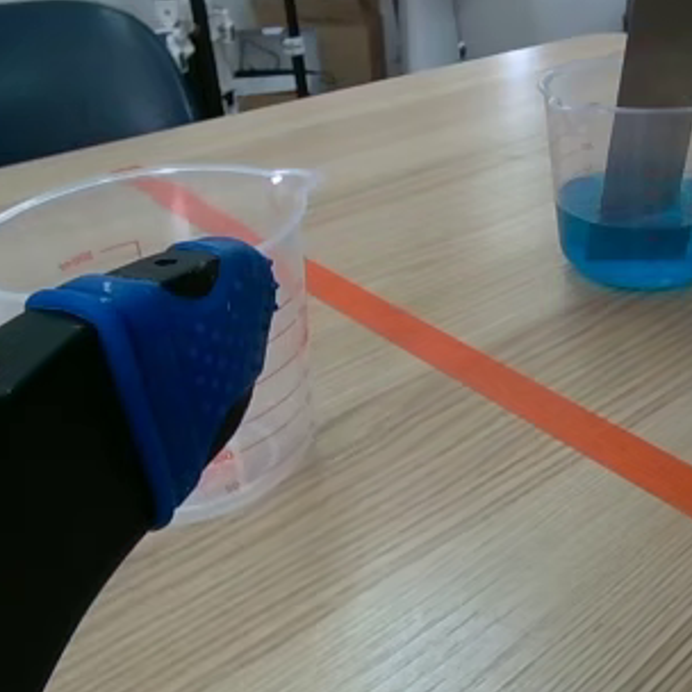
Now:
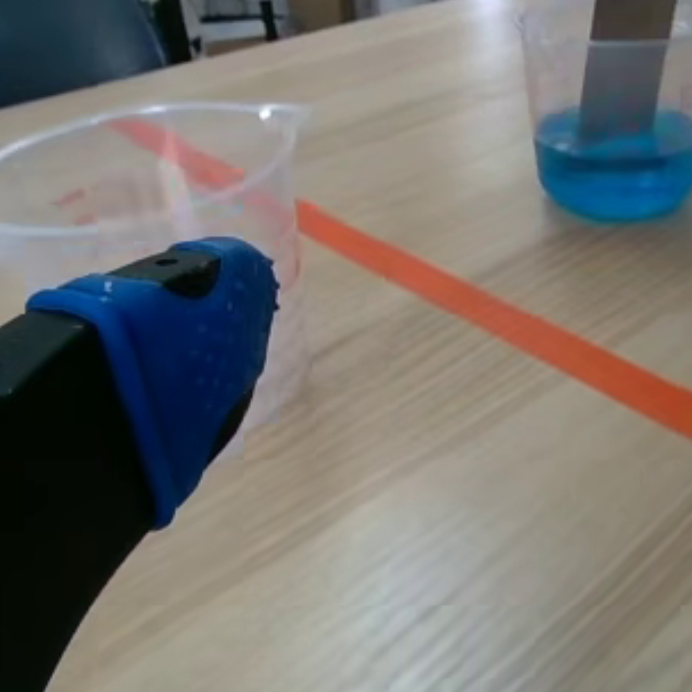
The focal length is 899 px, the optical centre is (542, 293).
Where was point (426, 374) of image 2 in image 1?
[437, 450]
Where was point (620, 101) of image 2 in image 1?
[645, 168]
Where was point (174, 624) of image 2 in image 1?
out of view
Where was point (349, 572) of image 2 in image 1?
[345, 670]
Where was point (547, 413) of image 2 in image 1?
[562, 496]
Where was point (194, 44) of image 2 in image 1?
[227, 97]
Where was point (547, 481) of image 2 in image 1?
[560, 573]
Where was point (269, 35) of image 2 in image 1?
[300, 90]
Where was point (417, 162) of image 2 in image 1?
[437, 224]
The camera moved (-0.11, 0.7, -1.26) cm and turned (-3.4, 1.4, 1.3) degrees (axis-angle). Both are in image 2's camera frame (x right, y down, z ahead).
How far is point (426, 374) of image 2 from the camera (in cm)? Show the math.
In image 1: (437, 450)
Lens distortion: small
Without the rotation = (437, 450) rotated by (3.4, -1.4, -1.3) degrees = (419, 398)
Shift in y = 398 - 374 = 24 px
Pixels from centre = 398 - 293 = 105 px
Depth = (focal length × move down - pixels from centre × move ahead) / shift = (899 × 0.7 - 105 × (-1.26)) / 24 = (629.3 - (-132.3)) / 24 = 761.6 / 24 = 31.7 cm
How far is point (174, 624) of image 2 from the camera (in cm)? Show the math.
In image 1: out of view, so can't triangulate
Estimated depth ≈ 22.2 cm
